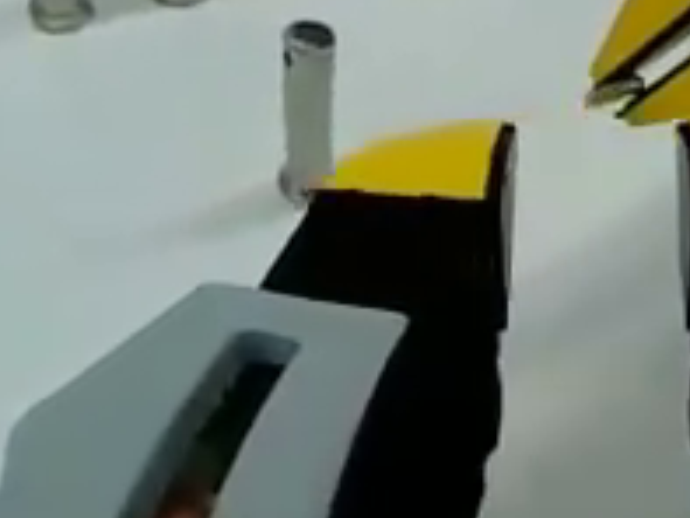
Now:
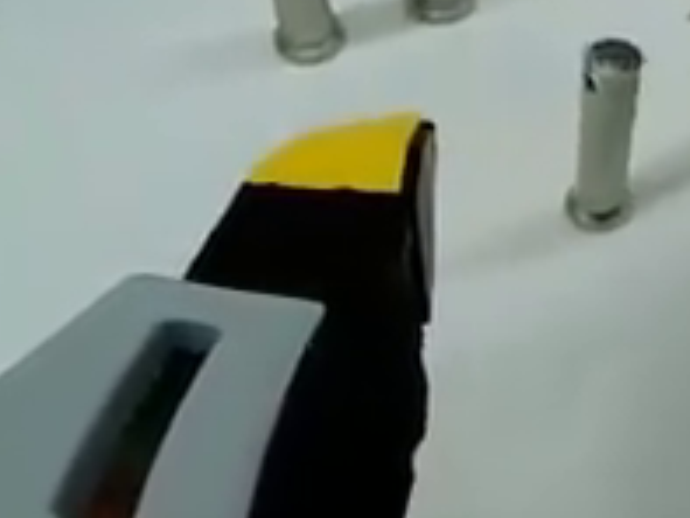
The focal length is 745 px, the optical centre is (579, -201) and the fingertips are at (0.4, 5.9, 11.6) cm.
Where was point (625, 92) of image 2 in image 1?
[321, 71]
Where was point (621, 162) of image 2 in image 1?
[325, 140]
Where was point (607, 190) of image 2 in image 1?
[312, 167]
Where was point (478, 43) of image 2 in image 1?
[212, 27]
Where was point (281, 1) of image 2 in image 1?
out of view
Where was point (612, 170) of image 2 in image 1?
[315, 146]
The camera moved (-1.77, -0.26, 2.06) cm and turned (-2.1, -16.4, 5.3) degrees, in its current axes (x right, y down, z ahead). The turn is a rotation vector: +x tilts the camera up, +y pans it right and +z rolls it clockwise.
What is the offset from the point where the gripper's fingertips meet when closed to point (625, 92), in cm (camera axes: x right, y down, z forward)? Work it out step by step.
Match in image 1: (321, 71)
Lens distortion: too large to triangulate
Estimated depth ≈ 16.2 cm
Right of the camera ≈ 1.0 cm
Down from the camera ≈ 6.8 cm
From the fingertips = (right, down, depth) − fingertips = (1.0, 6.8, 16.2) − (0.4, 5.9, 11.6) = (0.6, 0.9, 4.6) cm
Is that point where the fingertips would close? no
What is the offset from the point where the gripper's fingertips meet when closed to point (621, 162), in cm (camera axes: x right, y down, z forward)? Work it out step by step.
Match in image 1: (325, 140)
Lens distortion: too large to triangulate
Estimated depth ≈ 17.4 cm
Right of the camera ≈ 1.1 cm
Down from the camera ≈ 9.3 cm
From the fingertips = (right, down, depth) − fingertips = (1.1, 9.3, 17.4) − (0.4, 5.9, 11.6) = (0.7, 3.4, 5.8) cm
Is that point where the fingertips would close? no
